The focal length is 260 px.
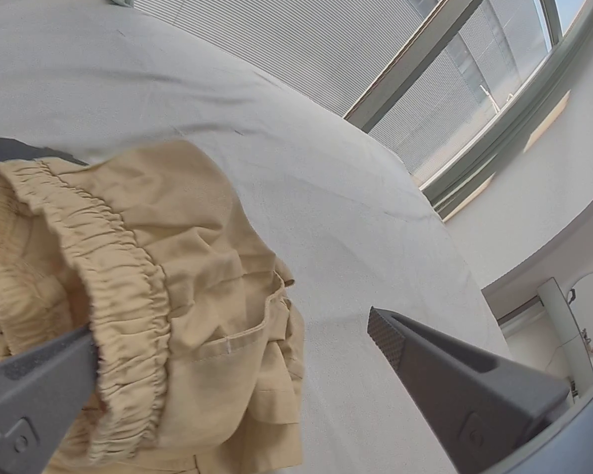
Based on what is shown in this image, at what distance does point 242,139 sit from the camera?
469mm

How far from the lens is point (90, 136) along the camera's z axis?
231 mm

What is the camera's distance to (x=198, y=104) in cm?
43.8

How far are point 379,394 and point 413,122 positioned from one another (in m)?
1.585

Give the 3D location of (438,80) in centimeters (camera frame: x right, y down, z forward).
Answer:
(87.2, -85.0, 127.0)

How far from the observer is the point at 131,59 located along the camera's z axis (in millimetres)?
372

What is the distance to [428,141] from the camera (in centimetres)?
167.3

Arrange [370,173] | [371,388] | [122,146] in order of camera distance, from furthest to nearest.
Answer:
[370,173]
[371,388]
[122,146]

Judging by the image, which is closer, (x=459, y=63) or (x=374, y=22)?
(x=374, y=22)

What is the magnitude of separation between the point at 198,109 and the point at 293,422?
490mm

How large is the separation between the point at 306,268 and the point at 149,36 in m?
0.710

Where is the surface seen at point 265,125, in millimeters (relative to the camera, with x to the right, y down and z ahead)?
(-69, -268, 586)

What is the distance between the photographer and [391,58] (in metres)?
1.188

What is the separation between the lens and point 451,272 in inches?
34.77

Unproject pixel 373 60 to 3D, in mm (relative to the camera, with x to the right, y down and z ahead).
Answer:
(452, -907, 1171)

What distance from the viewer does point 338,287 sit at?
41.0cm

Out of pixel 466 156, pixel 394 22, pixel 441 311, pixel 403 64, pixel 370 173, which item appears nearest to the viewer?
pixel 441 311

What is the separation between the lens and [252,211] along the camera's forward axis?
1.219ft

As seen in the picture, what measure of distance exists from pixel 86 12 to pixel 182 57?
0.973ft

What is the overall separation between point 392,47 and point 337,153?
2.917ft

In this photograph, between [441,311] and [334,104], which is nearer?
[441,311]

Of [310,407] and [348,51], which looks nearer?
[310,407]

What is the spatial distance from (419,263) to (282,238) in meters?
0.487
